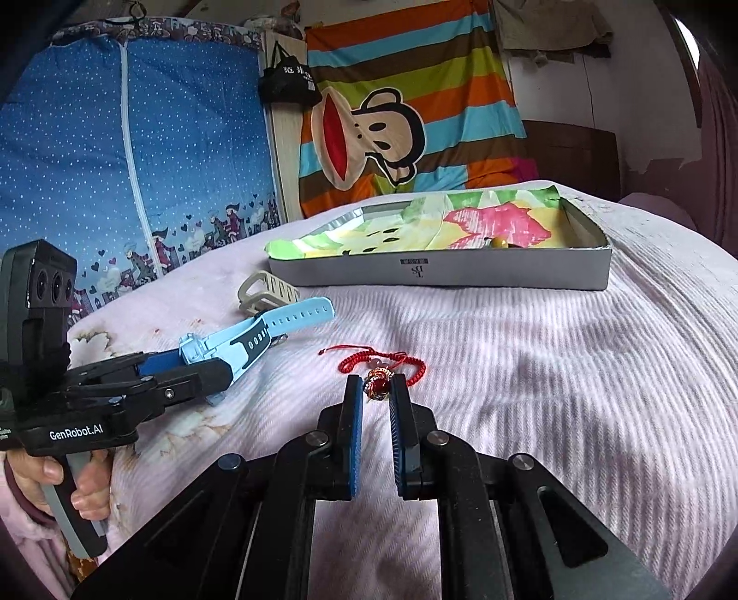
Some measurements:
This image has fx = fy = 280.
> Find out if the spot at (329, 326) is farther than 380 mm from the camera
No
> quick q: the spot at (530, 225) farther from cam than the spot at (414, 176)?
No
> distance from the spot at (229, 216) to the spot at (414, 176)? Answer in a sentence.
Measured in 3D, the distance from the spot at (229, 216) to the spot at (414, 176) is 937 mm.
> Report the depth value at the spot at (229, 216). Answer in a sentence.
In this image, the depth of the spot at (229, 216) is roughly 1023 mm.
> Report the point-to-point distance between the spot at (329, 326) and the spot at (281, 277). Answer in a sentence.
In the real scene, the spot at (329, 326) and the spot at (281, 277) are separated by 113 mm, point to point.
